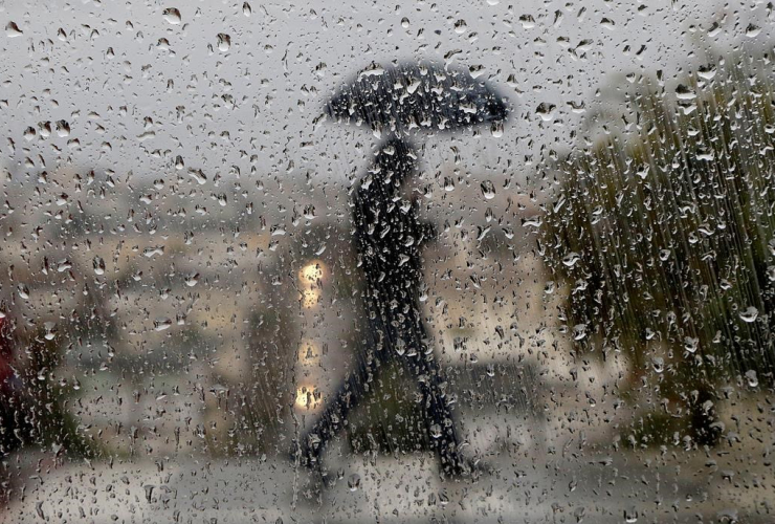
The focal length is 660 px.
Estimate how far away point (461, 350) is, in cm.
324.5
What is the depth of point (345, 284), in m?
3.298
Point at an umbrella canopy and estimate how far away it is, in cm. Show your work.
Pixel: (417, 99)
Edge pixels: (331, 99), (507, 101)
Apparent size = sqrt((507 - 331)**2 + (101 - 99)**2) = 176 px
True size ~ 87.9 cm
Distance from the camera = focal length * true size / apparent size = 660 * 87.9 / 176 = 329.6 cm
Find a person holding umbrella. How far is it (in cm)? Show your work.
Pixel: (398, 239)
Edge pixels: (319, 465), (414, 66)
Apparent size = sqrt((414 - 319)**2 + (465 - 66)**2) = 410 px
True size ~ 204.5 cm
Distance from the camera = focal length * true size / apparent size = 660 * 204.5 / 410 = 329.2 cm
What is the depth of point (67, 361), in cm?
335.9
